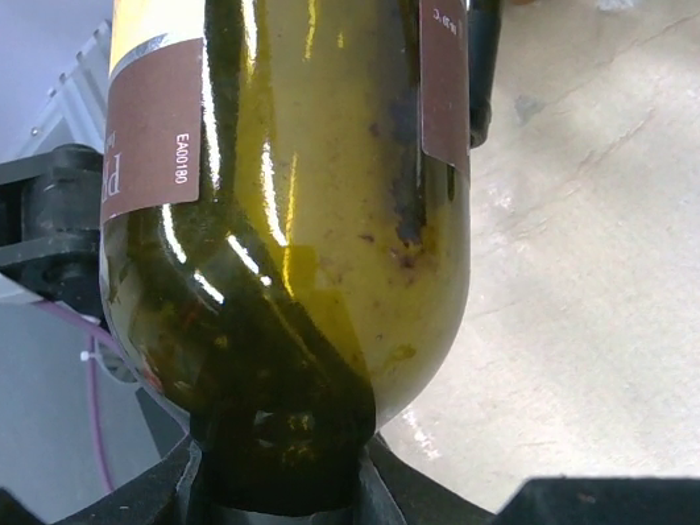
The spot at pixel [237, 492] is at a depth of nine centimetres.
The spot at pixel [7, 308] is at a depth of fifty-three centimetres.
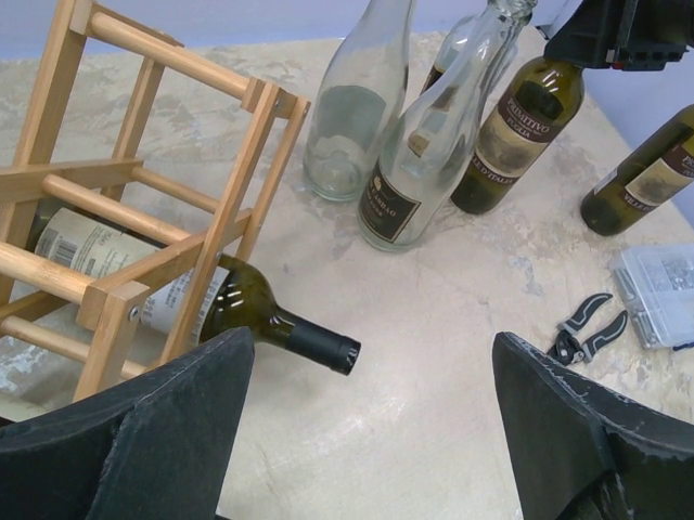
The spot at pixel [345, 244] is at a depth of fifty-three centimetres.
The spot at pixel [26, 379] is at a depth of forty centimetres.
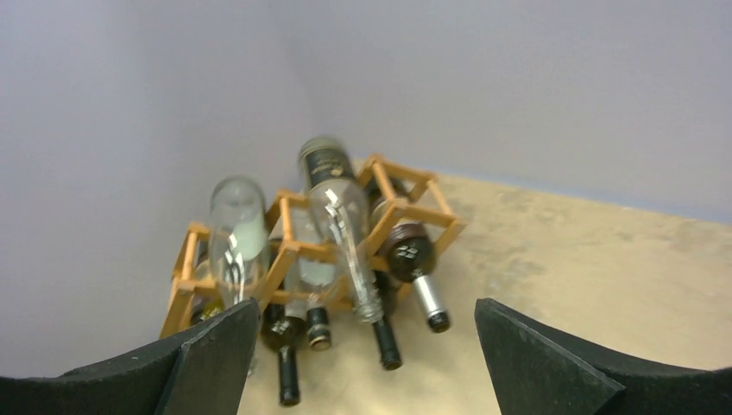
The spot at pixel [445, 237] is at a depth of fifty-four centimetres.
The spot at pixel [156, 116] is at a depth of sixty-eight centimetres.
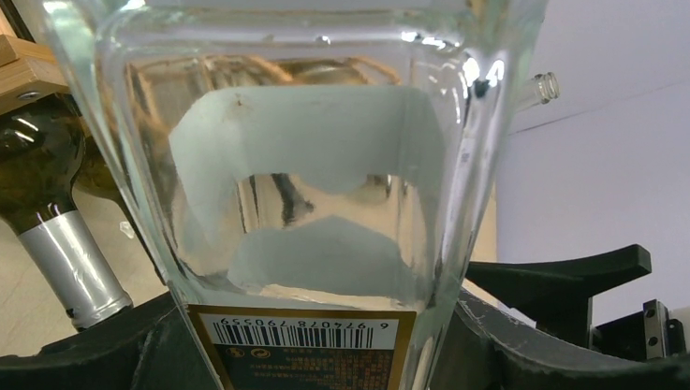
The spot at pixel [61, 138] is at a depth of twenty-one centimetres.
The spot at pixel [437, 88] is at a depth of six centimetres.
